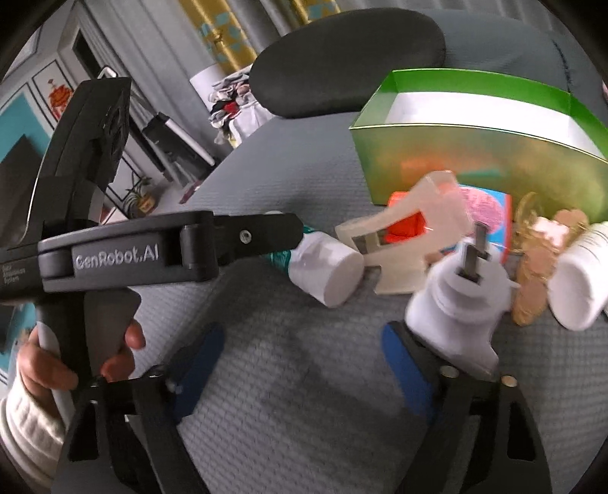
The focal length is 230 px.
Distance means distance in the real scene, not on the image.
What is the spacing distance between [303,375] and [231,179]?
298 mm

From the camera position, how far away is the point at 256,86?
369 millimetres

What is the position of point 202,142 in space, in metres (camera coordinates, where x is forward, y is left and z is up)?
(1.285, 0.644, 0.760)

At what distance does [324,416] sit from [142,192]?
2.31 m

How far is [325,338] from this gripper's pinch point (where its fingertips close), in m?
0.02

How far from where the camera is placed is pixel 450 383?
0.06 meters

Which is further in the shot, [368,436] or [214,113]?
[214,113]

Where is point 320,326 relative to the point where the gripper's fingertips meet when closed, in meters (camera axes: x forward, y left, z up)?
(0.008, -0.010, -0.004)

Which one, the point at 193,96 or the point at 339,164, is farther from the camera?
the point at 193,96

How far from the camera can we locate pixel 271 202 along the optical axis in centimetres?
24.2

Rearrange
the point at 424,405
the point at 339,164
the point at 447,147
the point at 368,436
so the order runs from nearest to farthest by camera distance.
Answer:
the point at 424,405 → the point at 368,436 → the point at 447,147 → the point at 339,164

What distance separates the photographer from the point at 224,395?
0.13 meters

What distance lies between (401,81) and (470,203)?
22.7 cm

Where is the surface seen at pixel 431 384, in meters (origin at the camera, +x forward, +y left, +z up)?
(0.064, -0.045, -0.044)

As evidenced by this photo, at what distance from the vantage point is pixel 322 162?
25.5 centimetres

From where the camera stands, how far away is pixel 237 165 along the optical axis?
35.7cm

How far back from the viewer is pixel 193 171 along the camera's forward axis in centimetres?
114.9

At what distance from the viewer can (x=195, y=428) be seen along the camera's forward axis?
11.8 centimetres

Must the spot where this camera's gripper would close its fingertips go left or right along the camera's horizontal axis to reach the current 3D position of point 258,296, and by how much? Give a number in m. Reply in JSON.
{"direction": "left", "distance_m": 0.033}

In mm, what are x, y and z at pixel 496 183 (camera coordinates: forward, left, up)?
(104, -123, 48)

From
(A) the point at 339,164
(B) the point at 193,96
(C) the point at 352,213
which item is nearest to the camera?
(C) the point at 352,213

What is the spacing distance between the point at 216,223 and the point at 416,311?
0.308ft

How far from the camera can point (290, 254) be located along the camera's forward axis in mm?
139

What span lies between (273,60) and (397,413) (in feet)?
1.77

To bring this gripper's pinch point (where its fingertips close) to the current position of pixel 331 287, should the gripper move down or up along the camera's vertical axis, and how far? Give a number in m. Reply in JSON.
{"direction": "up", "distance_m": 0.021}

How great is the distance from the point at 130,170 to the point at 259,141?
2.04 metres

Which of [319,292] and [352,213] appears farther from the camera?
[352,213]
